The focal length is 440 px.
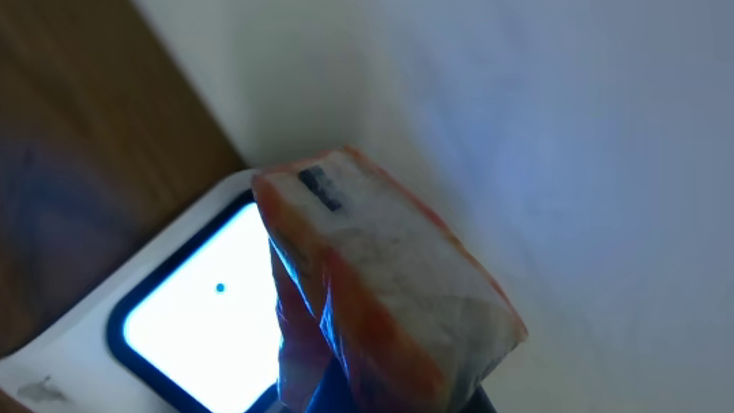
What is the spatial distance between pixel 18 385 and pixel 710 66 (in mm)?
260

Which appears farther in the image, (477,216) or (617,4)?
(477,216)

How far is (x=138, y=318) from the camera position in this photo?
0.16 metres

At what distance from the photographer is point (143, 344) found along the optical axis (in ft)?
0.52

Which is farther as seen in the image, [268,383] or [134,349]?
[268,383]

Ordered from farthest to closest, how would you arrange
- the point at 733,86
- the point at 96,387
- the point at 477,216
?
1. the point at 477,216
2. the point at 96,387
3. the point at 733,86

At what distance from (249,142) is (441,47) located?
139 millimetres

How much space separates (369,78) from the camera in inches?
7.97

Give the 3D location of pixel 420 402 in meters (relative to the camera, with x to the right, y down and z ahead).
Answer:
(0.008, 0.029, 0.065)

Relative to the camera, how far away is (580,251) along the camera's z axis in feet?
0.64

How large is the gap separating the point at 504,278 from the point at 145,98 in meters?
0.22

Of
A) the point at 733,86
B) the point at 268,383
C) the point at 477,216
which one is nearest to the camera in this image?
the point at 733,86

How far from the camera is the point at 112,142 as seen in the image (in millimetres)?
231

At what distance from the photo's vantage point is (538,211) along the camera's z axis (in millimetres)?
194

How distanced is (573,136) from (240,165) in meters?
0.19

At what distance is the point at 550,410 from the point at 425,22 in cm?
23.1

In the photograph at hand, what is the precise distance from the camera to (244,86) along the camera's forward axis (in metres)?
0.25

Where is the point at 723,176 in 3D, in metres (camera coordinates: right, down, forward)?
(0.124, -0.010, 0.147)

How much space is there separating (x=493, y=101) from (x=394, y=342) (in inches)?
5.31

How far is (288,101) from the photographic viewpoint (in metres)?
0.24

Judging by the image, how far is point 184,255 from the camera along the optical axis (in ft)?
0.55

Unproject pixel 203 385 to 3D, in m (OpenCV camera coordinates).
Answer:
(-0.062, 0.068, 0.170)
